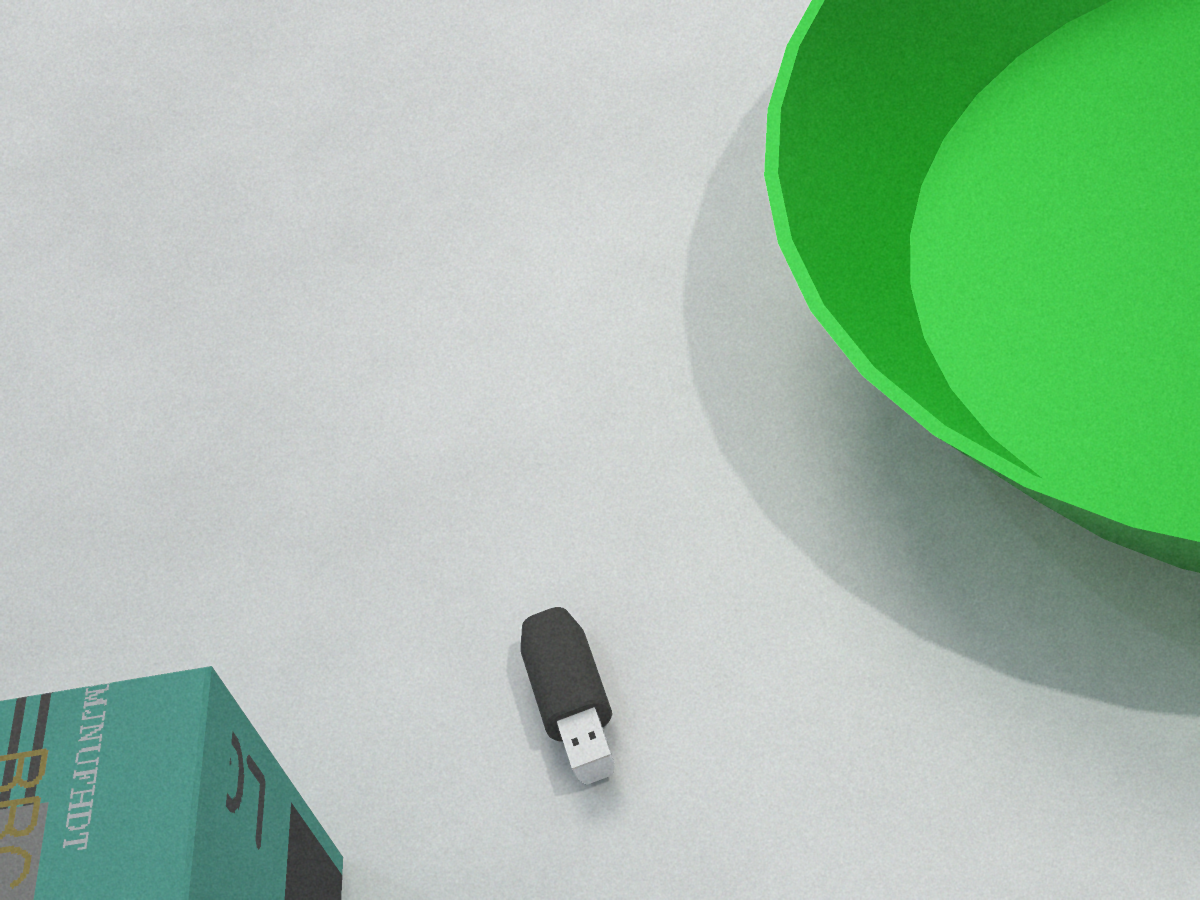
The plug at pixel (568, 690) is how far from the camera in meters? Just the number.
Answer: 0.398
At what distance from the camera does the spot at (1066, 188) appear in meters? Just the number.
Answer: 0.462
In terms of depth, which comes first from the camera: the spot at (1021, 454) or the spot at (90, 822)?
Answer: spot at (90, 822)
If I'm looking through this camera, how far away is the spot at (848, 111) in meters? Just the number.
Answer: 0.459
